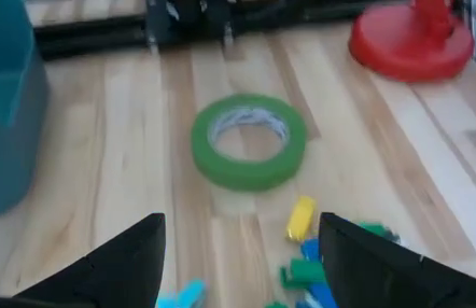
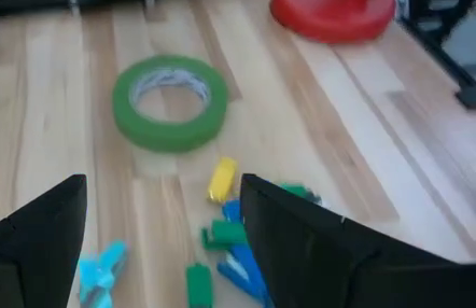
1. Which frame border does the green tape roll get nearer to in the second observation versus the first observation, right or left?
Left.
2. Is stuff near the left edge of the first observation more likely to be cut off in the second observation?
Yes.
